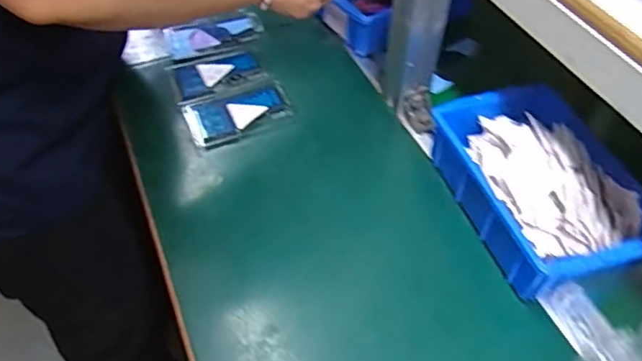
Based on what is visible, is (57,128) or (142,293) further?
(142,293)

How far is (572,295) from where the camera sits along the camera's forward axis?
52.0 centimetres

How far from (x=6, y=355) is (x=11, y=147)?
0.85 meters

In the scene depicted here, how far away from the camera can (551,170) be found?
0.51 m

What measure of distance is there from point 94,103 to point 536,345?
1.705ft

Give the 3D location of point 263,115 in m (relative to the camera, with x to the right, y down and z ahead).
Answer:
(-0.068, -0.076, 0.653)

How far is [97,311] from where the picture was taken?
31.98 inches

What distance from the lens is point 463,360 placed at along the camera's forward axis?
49.9 cm

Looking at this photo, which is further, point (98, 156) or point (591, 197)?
point (98, 156)

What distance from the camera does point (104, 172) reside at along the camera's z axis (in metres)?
0.69

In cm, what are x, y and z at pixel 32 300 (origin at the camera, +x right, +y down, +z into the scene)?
(-38.7, 16.0, 74.2)

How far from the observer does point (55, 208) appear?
65.1 centimetres

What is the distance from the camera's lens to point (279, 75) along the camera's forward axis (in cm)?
69.3

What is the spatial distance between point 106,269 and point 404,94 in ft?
1.52

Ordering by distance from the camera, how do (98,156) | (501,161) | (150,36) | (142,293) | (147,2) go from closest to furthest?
(147,2)
(501,161)
(98,156)
(150,36)
(142,293)

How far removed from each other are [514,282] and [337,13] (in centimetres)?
40.2

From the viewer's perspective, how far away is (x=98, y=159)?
2.221 feet

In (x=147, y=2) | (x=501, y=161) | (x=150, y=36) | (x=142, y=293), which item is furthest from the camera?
(x=142, y=293)

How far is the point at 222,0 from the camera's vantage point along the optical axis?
1.772ft

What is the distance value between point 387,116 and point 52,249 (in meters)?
0.44

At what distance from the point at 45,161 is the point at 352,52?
1.284 feet

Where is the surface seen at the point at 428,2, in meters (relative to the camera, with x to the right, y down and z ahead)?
(0.105, -0.176, 0.566)
